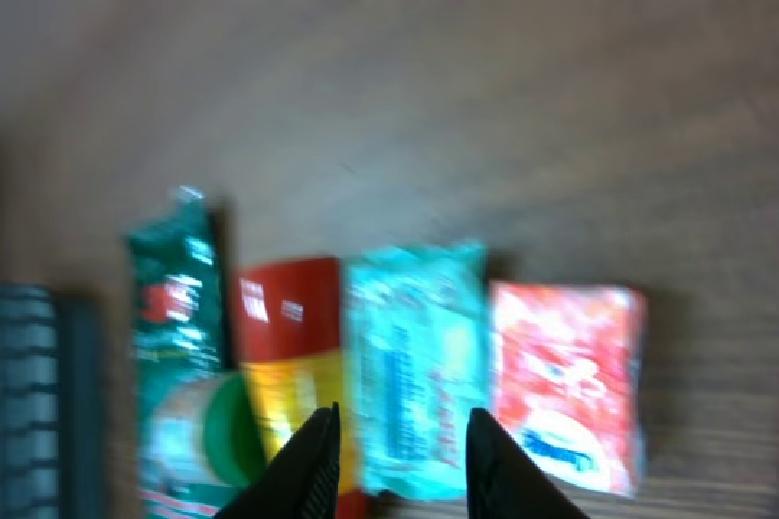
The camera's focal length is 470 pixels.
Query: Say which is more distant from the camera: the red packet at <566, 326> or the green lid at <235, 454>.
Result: The green lid sits farther back.
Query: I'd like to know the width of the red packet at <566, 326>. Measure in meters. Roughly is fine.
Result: Somewhere near 0.05 meters.
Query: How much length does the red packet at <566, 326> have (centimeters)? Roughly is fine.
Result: About 7 centimeters, I think.
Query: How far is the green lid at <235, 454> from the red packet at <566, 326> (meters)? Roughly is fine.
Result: I'd say 0.18 meters.
